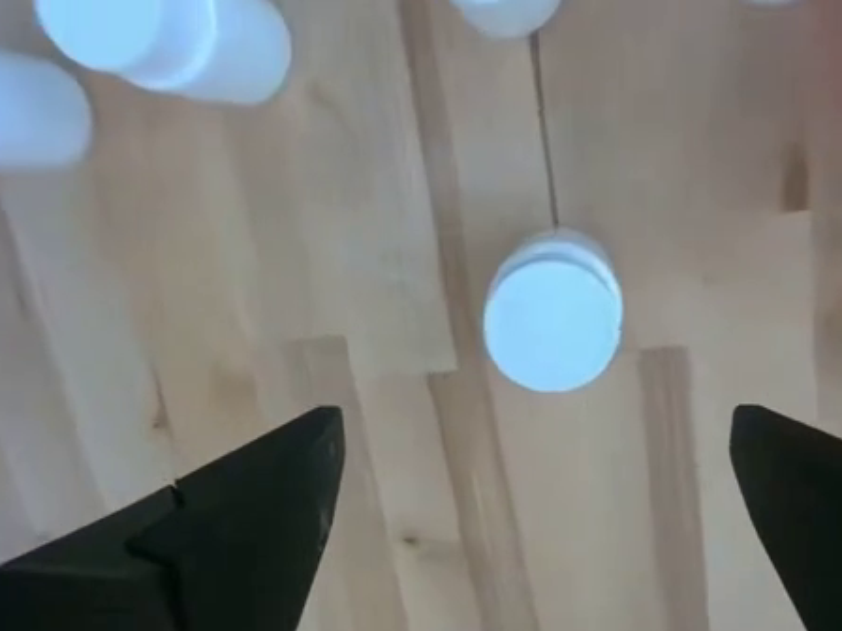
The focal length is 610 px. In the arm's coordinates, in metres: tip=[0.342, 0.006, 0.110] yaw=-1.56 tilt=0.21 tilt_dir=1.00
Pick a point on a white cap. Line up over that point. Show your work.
White cap: at (555, 307)
Spot straight below the gripper: (571, 355)
Gap right in the image ~ -0.005 m
Gap up in the image ~ 0.013 m
Image right, in the arm's axes = (cos(yaw), sin(yaw)) = (cos(-1.56), sin(-1.56)) = (0.011, -1.000)
Image up, in the arm's axes = (-sin(yaw), cos(yaw)) = (1.000, 0.011)
Move = gap right * image right + gap up * image up = -0.005 * (0.011, -1.000) + 0.013 * (1.000, 0.011) = (0.013, 0.005) m
New position = tip + move = (0.342, 0.006) + (0.013, 0.005) = (0.355, 0.011) m
Distance to move = sqrt(0.013**2 + 0.005**2) = 0.014 m
Lined up before moving (within 0.02 m)? 0.014 < 0.02, so yes
